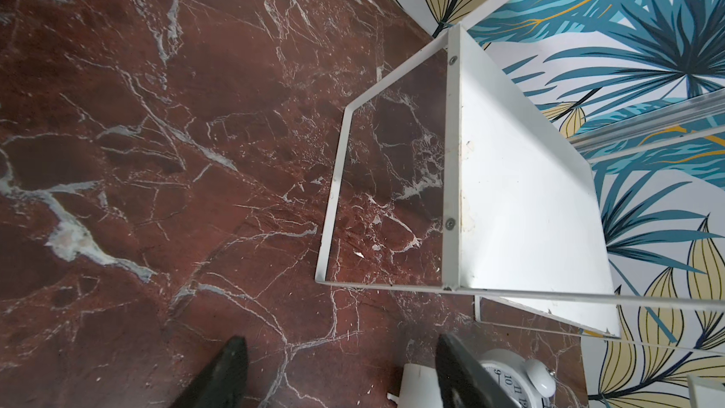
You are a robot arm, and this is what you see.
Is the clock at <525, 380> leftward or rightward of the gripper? Hmm, right.
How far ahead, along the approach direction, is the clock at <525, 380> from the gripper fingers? It's 13.4 cm.
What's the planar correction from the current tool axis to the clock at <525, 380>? You'd move 21.0 cm right and 24.6 cm down.
